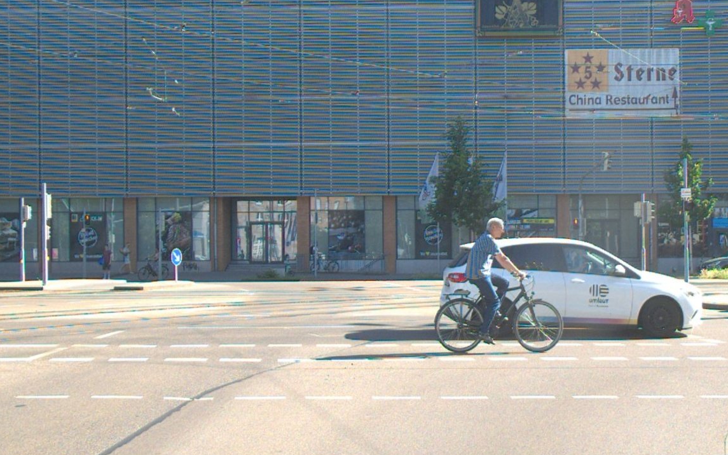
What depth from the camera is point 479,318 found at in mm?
14344

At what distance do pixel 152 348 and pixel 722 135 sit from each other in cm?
5313

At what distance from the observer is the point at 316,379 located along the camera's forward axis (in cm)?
1163

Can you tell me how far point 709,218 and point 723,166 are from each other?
3.14 metres

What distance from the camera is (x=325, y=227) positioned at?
6407cm

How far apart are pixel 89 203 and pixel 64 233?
2403mm

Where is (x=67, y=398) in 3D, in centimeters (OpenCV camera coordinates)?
(-283, 156, 1008)

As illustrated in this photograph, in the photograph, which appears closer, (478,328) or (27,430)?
(27,430)

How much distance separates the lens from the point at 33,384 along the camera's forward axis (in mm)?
10995

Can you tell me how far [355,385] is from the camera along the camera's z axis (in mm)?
10977

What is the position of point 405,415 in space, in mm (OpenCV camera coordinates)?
(380, 1620, 9223)

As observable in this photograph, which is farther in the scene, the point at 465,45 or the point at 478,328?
the point at 465,45

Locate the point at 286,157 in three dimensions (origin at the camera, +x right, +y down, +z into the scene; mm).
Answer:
(-4719, -4119, 63761)

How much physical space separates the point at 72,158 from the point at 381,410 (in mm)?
58569

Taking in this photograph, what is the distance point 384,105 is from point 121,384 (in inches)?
2083

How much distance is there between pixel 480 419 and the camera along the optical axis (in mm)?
9057

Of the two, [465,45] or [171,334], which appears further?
[465,45]

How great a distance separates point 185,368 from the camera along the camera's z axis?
40.9ft

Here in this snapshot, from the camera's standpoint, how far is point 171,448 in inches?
309

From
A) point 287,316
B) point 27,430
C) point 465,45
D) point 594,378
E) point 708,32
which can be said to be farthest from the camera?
point 465,45

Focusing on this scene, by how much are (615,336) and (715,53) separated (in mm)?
49686

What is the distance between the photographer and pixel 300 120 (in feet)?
209

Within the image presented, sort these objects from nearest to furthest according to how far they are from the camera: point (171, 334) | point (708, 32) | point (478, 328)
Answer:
point (478, 328), point (171, 334), point (708, 32)
